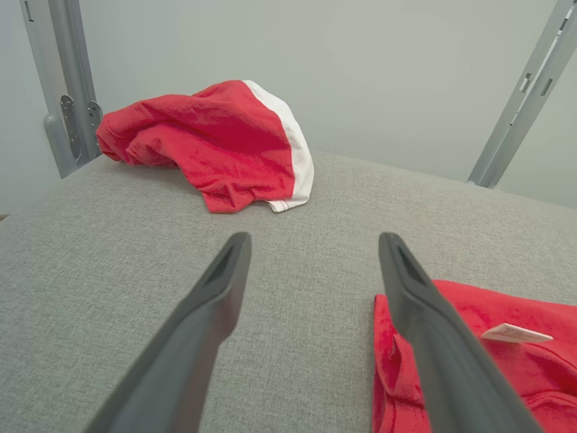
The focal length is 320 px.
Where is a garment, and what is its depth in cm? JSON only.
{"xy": [222, 133], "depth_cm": 32.6}
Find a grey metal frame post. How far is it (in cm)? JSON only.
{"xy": [536, 84], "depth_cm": 65.8}
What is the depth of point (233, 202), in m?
0.306
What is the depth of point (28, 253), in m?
0.247
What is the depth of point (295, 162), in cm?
33.1
